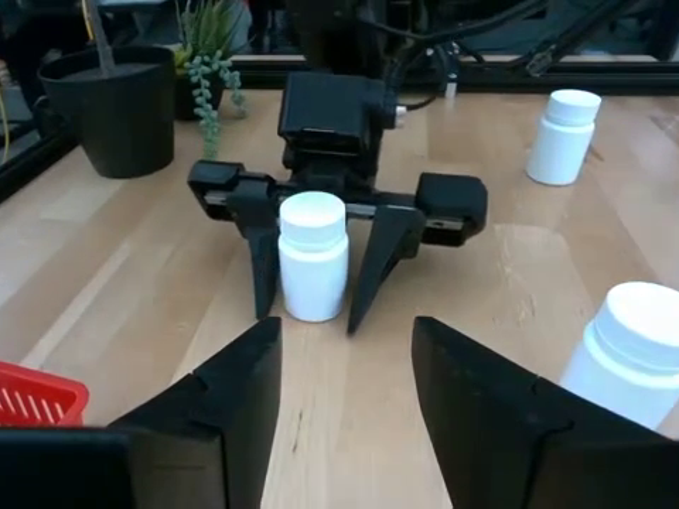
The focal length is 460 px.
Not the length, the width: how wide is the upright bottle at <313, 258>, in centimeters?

Around 3.9 centimeters across.

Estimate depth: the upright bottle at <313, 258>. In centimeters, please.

The upright bottle at <313, 258> sits about 24.8 centimeters away.

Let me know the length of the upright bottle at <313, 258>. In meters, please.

Somewhere around 0.076 meters.

